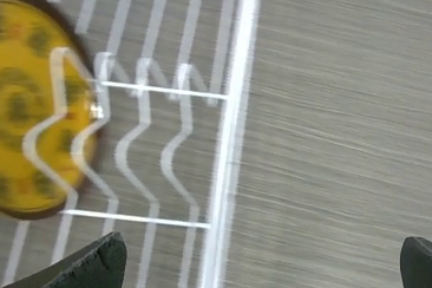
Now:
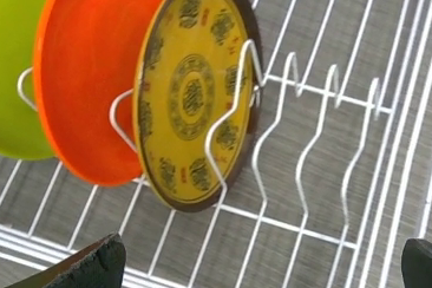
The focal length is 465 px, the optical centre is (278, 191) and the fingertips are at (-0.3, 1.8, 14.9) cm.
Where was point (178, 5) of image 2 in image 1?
out of view
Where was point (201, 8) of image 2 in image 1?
[8, 23]
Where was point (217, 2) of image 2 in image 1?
[27, 16]
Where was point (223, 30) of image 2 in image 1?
[41, 42]
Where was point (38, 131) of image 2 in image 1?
out of view
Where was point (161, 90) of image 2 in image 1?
out of view
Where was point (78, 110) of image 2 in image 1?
out of view
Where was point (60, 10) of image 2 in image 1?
out of view
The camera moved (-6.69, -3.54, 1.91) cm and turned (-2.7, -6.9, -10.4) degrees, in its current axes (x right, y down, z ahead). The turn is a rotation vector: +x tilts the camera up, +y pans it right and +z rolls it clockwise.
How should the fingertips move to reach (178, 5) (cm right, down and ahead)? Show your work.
In image 1: out of view, so can't triangulate
Depth ~ 25.6 cm
Right of the camera = (x - centre x) * depth / focal length = (178 - 278) * 25.6 / 465 = -5.5 cm
Down from the camera = (y - centre y) * depth / focal length = (5 - 191) * 25.6 / 465 = -10.2 cm
Offset = (right, down, depth) - fingertips = (-5.5, -10.2, 25.6) - (-0.3, 1.8, 14.9) = (-5.2, -12.0, 10.7) cm
Would the fingertips close on that exact spot? no
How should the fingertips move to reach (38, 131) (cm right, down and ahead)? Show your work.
In image 1: out of view, so can't triangulate
Depth ~ 29.8 cm
Right of the camera = (x - centre x) * depth / focal length = (38 - 278) * 29.8 / 465 = -15.4 cm
Down from the camera = (y - centre y) * depth / focal length = (131 - 191) * 29.8 / 465 = -3.8 cm
Offset = (right, down, depth) - fingertips = (-15.4, -3.8, 29.8) - (-0.3, 1.8, 14.9) = (-15.1, -5.6, 14.9) cm
Would the fingertips close on that exact spot? no
